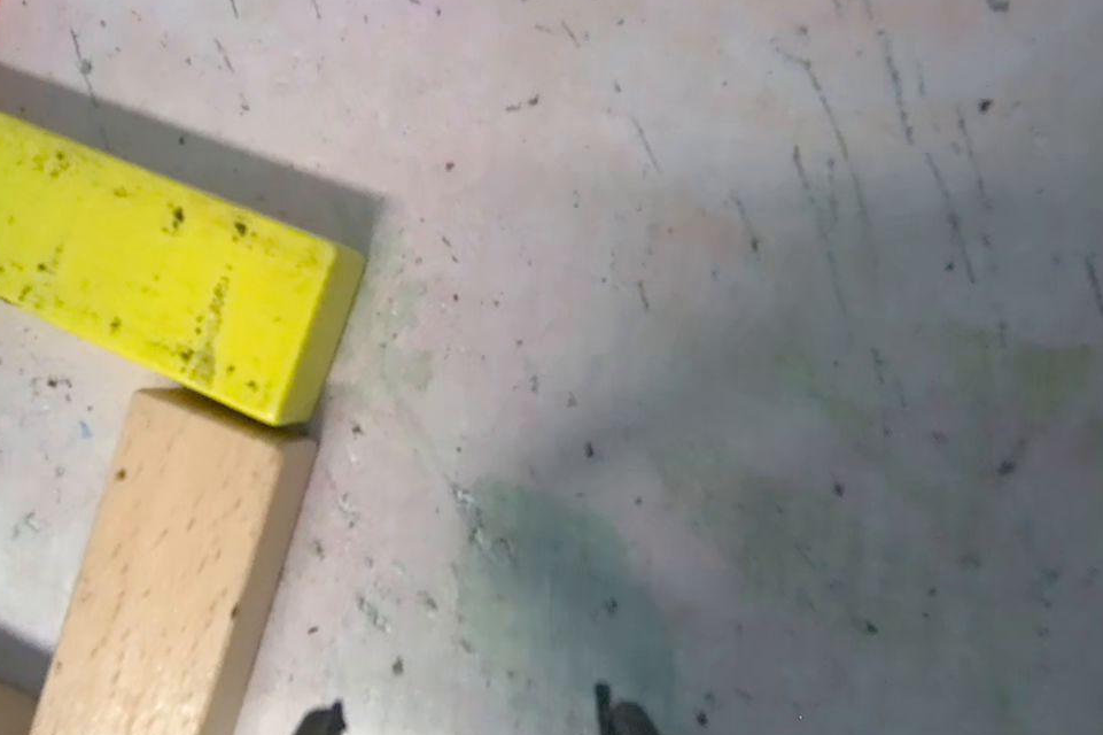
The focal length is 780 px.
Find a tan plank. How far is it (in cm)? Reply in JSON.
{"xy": [141, 699], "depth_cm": 12.9}
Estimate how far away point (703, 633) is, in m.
0.120
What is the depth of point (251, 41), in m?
0.148
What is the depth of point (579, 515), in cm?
12.6
